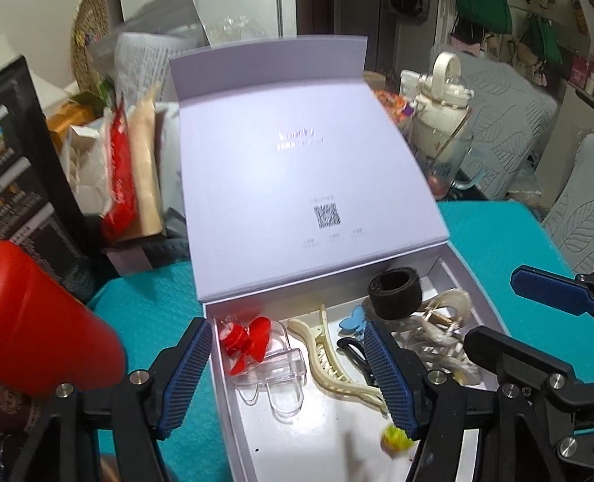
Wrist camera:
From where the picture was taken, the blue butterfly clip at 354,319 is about 226mm away.
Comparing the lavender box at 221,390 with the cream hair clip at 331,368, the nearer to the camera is the lavender box.
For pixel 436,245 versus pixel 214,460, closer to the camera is pixel 214,460.
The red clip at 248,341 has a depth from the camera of 198mm.
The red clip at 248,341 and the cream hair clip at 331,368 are 69mm apart.
